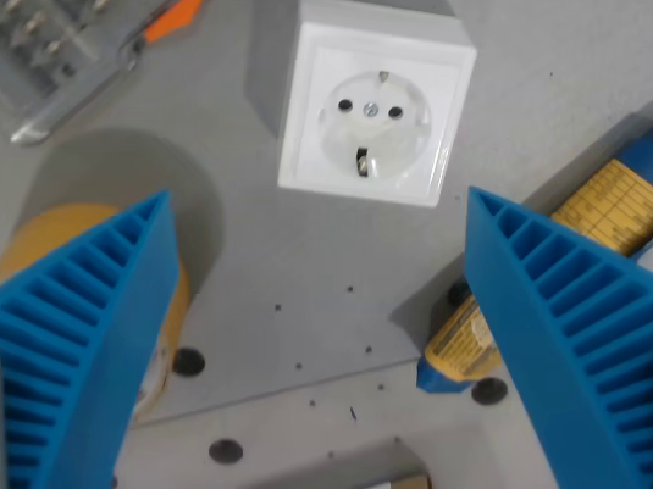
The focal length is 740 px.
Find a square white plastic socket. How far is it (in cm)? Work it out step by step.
Location: (380, 81)
Opposite edges: (363, 197), (390, 8)
Size in the image = √((390 - 363)² + (197 - 8)²) = 191 px
Actual size ≈ 7.3 cm
Depth = focal length · actual size / size in the image = 740 · 7.3 / 191 = 28.3 cm
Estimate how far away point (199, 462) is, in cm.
39.5
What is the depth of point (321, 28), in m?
0.248
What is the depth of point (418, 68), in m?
0.251
